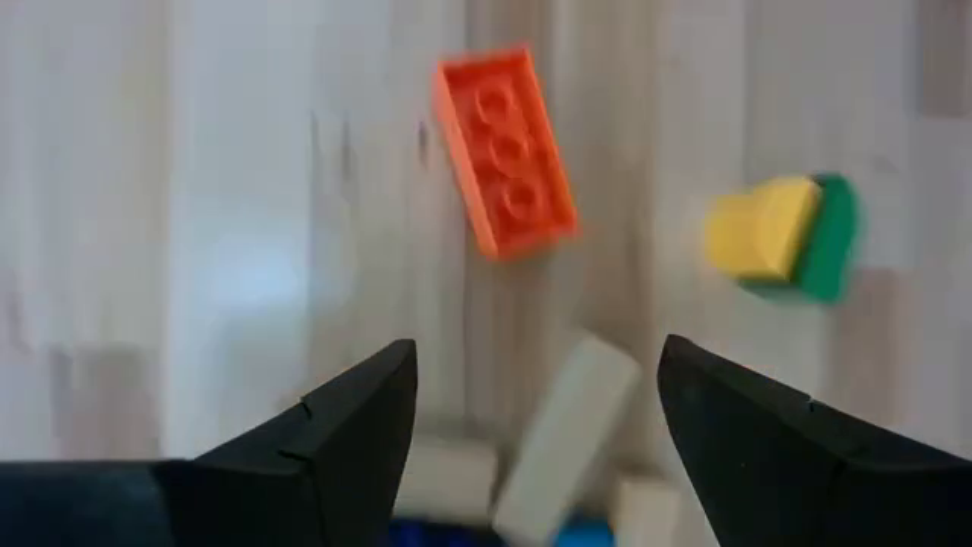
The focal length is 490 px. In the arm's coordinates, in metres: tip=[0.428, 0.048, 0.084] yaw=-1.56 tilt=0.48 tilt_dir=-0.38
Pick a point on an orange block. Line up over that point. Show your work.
Orange block: pixel (504, 151)
Going straight down, the gripper lands at: (479, 349)
Offset right in the picture ≈ 0.005 m
Offset up in the picture ≈ 0.067 m
Picture right, in the arm's axes = (cos(yaw), sin(yaw)) = (cos(-1.56), sin(-1.56)) = (0.011, -1.000)
Picture up, in the arm's axes = (-sin(yaw), cos(yaw)) = (1.000, 0.011)
Move = offset right · picture right + offset up · picture up = 0.005 · (0.011, -1.000) + 0.067 · (1.000, 0.011) = (0.067, -0.004) m
Goal = tip + move = (0.428, 0.048) + (0.067, -0.004) = (0.495, 0.044) m
Distance to move = √(0.067² + (-0.004)²) = 0.067 m
Lined up to begin with (within 0.02 m)? 0.067 ≥ 0.02, so no
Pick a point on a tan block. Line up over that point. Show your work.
Tan block: pixel (565, 442)
Going straight down, the gripper lands at: (479, 349)
Offset right in the picture ≈ 0.031 m
Offset up in the picture ≈ -0.034 m
Picture right, in the arm's axes = (cos(yaw), sin(yaw)) = (cos(-1.56), sin(-1.56)) = (0.011, -1.000)
Picture up, in the arm's axes = (-sin(yaw), cos(yaw)) = (1.000, 0.011)
Move = offset right · picture right + offset up · picture up = 0.031 · (0.011, -1.000) + (-0.034) · (1.000, 0.011) = (-0.034, -0.031) m
Goal = tip + move = (0.428, 0.048) + (-0.034, -0.031) = (0.394, 0.017) m
Distance to move = √((-0.034)² + (-0.031)²) = 0.046 m
Lined up to begin with (within 0.02 m)? 0.046 ≥ 0.02, so no
